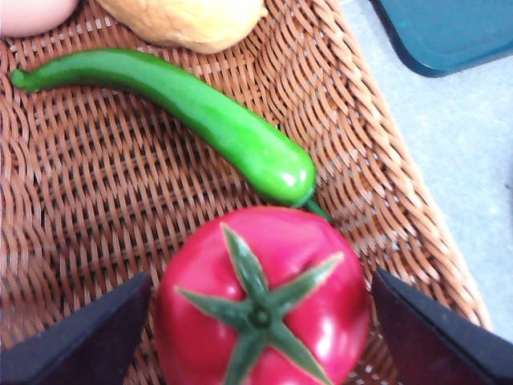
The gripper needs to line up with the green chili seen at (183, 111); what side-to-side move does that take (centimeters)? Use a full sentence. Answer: The off-center distance of the green chili seen at (183, 111) from the gripper centerline is 3.9 cm to the left.
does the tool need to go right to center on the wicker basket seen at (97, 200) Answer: No.
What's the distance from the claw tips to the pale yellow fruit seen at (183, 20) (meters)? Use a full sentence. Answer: The Euclidean distance from the gripper fingertips to the pale yellow fruit seen at (183, 20) is 0.128 m.
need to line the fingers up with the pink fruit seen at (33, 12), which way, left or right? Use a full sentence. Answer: Relative to the gripper, the pink fruit seen at (33, 12) is on the left.
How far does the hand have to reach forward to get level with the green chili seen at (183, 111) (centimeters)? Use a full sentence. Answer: Along the gripper's pointing direction, the green chili seen at (183, 111) lies ahead of the fingertips by 7.4 cm.
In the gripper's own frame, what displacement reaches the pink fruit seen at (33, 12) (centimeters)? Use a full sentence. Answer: Go 11.4 cm to the left, 9.2 cm up and 9.4 cm forward.
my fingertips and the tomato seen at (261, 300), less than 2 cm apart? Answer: Yes.
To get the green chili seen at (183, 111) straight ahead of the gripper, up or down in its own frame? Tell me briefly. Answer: It's up.
